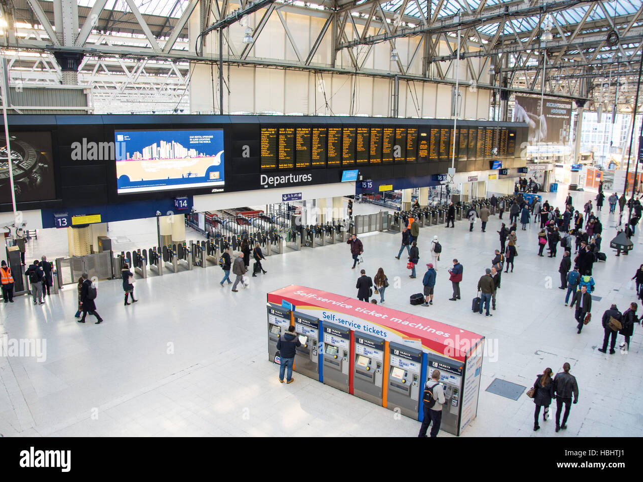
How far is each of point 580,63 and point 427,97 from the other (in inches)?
349

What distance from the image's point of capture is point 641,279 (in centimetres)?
1286

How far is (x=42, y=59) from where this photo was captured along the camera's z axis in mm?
22911

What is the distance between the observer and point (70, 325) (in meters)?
11.1

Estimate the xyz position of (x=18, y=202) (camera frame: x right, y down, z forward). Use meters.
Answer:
(-7.31, -0.92, 11.89)

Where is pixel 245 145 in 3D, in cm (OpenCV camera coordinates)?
(-240, -304, 1564)

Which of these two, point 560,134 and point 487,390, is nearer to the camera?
point 487,390

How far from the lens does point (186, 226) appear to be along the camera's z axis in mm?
26105

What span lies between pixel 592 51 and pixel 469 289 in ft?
92.8

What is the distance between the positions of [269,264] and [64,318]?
21.6 ft

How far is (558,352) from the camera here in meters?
9.86

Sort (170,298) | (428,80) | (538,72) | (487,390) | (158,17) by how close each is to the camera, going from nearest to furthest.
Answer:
(487,390) → (170,298) → (158,17) → (428,80) → (538,72)

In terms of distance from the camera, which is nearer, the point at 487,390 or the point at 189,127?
the point at 487,390

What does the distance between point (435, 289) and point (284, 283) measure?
4.33 m

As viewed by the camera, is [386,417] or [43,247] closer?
[386,417]

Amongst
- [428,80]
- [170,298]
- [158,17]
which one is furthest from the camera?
[428,80]

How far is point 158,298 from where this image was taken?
13.0 m

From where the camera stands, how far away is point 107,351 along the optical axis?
32.1 ft

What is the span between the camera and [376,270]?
52.0 ft

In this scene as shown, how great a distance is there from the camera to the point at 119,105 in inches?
1741

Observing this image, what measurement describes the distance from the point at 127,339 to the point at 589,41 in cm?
2325

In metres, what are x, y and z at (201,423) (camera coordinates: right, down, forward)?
(-1.77, 2.70, 7.29)

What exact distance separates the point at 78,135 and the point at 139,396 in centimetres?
756
